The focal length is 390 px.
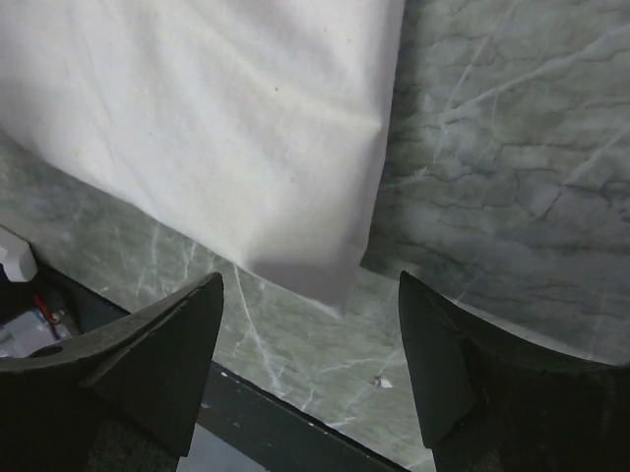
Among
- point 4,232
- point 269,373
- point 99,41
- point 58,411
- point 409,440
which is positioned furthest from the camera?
point 4,232

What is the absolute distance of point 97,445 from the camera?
7.0 cm

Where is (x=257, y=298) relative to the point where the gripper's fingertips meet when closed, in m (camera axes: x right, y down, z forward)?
(-0.032, 0.018, 0.071)

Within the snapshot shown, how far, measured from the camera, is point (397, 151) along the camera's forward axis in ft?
0.427

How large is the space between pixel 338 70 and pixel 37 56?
0.544 ft

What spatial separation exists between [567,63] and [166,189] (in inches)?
5.78

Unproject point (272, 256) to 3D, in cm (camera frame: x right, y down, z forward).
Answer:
(-1.9, 0.8, 14.6)

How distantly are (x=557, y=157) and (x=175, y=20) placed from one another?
0.126 m

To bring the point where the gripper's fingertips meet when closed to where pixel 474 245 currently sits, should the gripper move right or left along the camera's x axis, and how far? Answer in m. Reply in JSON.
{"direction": "right", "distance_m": 0.058}

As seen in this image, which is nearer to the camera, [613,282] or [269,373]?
[613,282]

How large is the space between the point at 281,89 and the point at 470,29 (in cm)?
5.7

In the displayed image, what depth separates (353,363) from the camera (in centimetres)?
20.4

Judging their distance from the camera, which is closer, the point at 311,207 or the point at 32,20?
the point at 311,207

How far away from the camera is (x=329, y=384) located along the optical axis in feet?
0.747

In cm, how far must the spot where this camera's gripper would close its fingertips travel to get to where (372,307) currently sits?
4.0

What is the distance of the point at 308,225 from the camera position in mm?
135

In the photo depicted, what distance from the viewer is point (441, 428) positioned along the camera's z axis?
3.64 inches

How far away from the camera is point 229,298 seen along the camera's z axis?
0.236 metres

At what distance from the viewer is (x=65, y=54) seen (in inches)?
6.75

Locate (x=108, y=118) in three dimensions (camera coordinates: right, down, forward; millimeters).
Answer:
(-94, -51, 169)

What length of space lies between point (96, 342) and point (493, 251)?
0.386ft

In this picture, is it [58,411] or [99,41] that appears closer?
[58,411]

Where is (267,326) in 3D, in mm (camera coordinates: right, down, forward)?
(-33, 55, 230)

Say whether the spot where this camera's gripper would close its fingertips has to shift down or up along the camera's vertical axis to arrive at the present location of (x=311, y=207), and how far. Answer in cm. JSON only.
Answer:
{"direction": "up", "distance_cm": 2.7}

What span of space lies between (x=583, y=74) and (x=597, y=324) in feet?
0.261

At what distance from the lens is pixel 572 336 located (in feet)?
0.430

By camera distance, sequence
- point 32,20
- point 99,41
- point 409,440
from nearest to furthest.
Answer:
point 99,41
point 32,20
point 409,440
